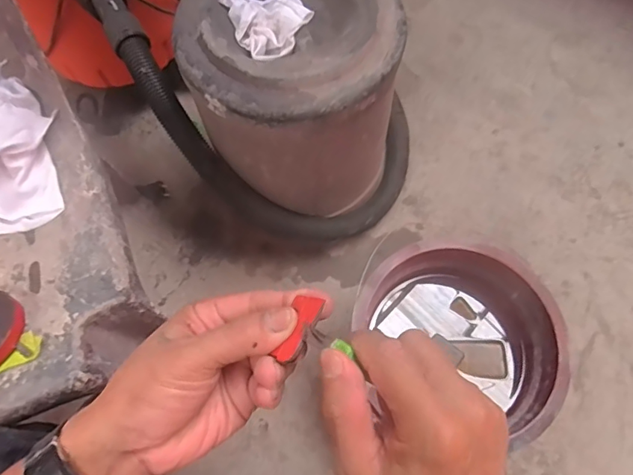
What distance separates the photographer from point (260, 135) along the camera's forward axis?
1.965 ft

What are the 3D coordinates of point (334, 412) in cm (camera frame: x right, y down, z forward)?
(0.9, 8.5, 22.8)

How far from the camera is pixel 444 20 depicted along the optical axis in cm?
105.9

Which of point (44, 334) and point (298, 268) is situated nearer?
point (44, 334)

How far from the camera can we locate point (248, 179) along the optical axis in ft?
2.31

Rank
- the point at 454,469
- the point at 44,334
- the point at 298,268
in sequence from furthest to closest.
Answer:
the point at 298,268 → the point at 44,334 → the point at 454,469

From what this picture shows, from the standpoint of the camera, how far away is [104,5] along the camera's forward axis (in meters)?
0.68

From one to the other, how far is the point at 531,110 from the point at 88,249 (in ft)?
2.89

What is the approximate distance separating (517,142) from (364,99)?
1.672ft

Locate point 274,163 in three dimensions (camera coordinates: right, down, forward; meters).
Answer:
(-0.058, -0.102, 0.651)

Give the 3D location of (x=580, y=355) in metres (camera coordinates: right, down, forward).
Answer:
(0.449, 0.200, 0.792)

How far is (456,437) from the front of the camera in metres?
0.21

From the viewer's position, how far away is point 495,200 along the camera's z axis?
2.956 feet

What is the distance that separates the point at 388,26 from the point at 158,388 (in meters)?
0.51

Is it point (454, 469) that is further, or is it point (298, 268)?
point (298, 268)

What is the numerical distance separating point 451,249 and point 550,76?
1.921 feet

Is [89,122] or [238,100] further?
[89,122]

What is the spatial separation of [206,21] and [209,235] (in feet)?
1.33

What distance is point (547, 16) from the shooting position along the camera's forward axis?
1054mm

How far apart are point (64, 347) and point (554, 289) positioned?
769 mm

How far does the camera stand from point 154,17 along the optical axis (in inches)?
30.38

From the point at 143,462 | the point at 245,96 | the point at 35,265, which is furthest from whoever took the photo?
the point at 245,96

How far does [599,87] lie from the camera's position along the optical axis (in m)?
1.00
